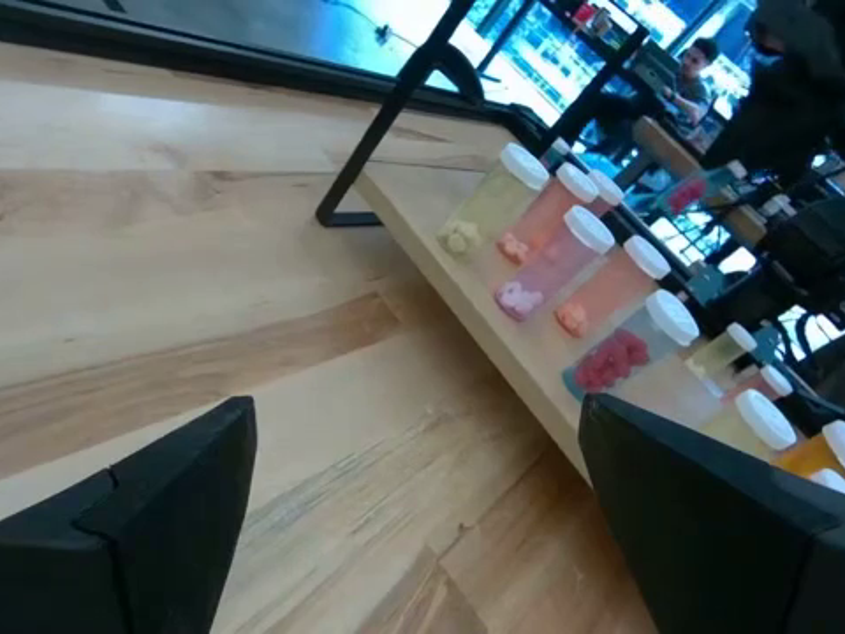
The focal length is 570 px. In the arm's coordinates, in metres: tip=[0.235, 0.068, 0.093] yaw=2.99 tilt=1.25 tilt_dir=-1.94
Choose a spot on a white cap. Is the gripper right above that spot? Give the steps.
White cap: pixel (668, 310)
Spot straight below the gripper: (199, 608)
Error right in the image ≈ 0.149 m
Error up in the image ≈ 0.125 m
Image right, in the arm's axes = (cos(yaw), sin(yaw)) = (cos(2.99), sin(2.99)) = (-0.989, 0.151)
Image up, in the arm's axes = (-sin(yaw), cos(yaw)) = (-0.151, -0.989)
Move = error right × image right + error up × image up = 0.149 × (-0.989, 0.151) + 0.125 × (-0.151, -0.989) = (-0.166, -0.101) m
Target = tip + move = (0.235, 0.068) + (-0.166, -0.101) = (0.069, -0.033) m
Length of the move = √((-0.166)² + (-0.101)²) = 0.194 m
Lined up (within 0.02 m)? 0.194 ≥ 0.02, so no
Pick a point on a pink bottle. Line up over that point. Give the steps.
Pink bottle: pixel (581, 243)
Spot straight below the gripper: (199, 608)
Error right in the image ≈ 0.113 m
Error up in the image ≈ 0.157 m
Image right, in the arm's axes = (cos(yaw), sin(yaw)) = (cos(2.99), sin(2.99)) = (-0.989, 0.151)
Image up, in the arm's axes = (-sin(yaw), cos(yaw)) = (-0.151, -0.989)
Move = error right × image right + error up × image up = 0.113 × (-0.989, 0.151) + 0.157 × (-0.151, -0.989) = (-0.135, -0.138) m
Target = tip + move = (0.235, 0.068) + (-0.135, -0.138) = (0.100, -0.070) m
Length of the move = √((-0.135)² + (-0.138)²) = 0.193 m
Lined up to begin with (within 0.02 m)? 0.193 ≥ 0.02, so no
